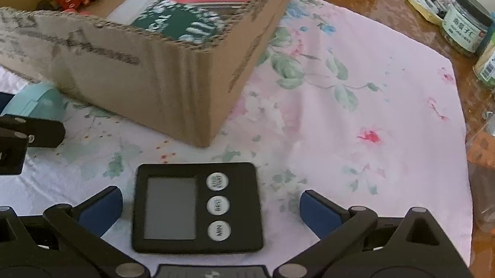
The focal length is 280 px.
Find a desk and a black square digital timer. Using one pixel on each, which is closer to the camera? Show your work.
Desk: pixel (350, 103), depth ≈ 19.4 cm
Black square digital timer: pixel (197, 208), depth ≈ 13.9 cm
Comparison: 13.9 < 19.4
Closer to the camera: black square digital timer
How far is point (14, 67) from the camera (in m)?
0.20
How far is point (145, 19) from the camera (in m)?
0.15
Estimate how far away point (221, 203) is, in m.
0.14
